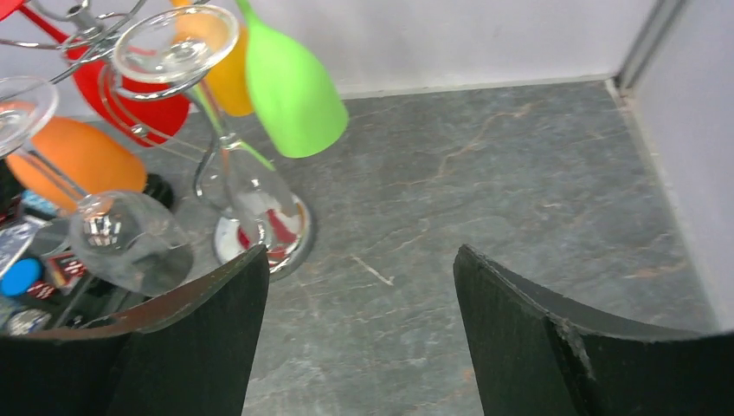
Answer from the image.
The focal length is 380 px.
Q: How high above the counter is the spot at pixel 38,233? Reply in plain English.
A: It's 2 inches up.
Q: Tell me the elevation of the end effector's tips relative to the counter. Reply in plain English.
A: The tips are 13 inches up.
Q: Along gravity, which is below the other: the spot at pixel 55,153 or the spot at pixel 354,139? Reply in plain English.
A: It's the spot at pixel 354,139.
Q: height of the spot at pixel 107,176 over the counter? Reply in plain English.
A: Its height is 8 inches.
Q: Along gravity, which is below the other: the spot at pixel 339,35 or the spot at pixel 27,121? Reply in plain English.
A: It's the spot at pixel 339,35.
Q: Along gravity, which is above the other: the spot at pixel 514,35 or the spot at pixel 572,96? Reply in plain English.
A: It's the spot at pixel 514,35.
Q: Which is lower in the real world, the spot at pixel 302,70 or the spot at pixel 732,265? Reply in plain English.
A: It's the spot at pixel 732,265.
